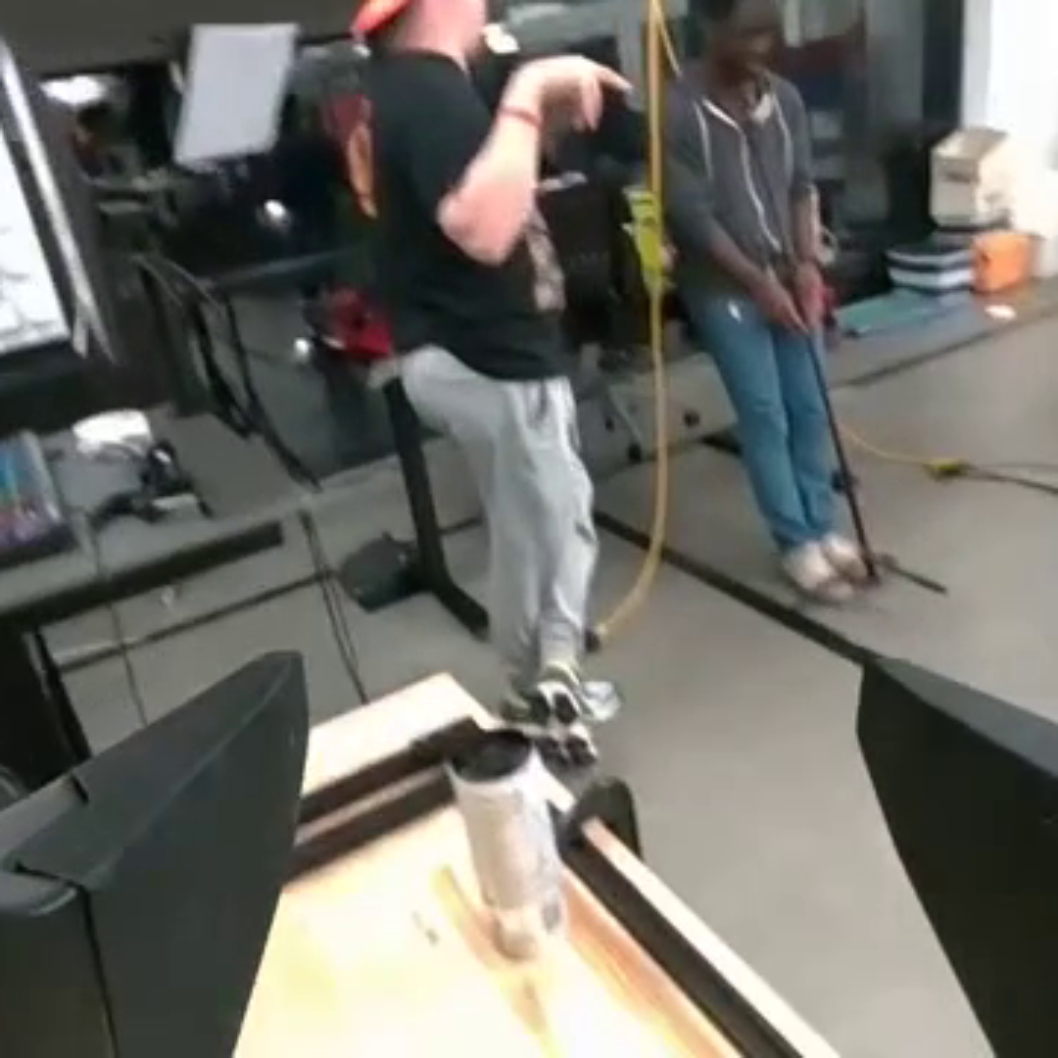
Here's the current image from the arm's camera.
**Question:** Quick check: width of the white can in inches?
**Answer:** About 2.2 inches.

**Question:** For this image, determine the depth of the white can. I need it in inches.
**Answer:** About 23.4 inches.

